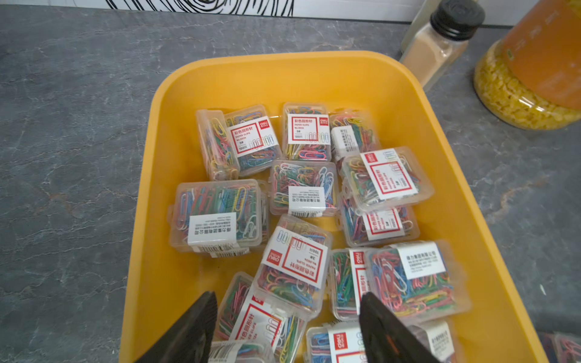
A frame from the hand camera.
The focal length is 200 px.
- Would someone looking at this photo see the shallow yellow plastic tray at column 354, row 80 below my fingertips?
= no
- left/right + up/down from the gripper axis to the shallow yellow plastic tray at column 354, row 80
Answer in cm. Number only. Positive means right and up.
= 7.3, 8.3
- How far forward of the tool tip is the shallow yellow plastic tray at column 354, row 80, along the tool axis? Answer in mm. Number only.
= 187
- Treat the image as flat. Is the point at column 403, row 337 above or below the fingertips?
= below
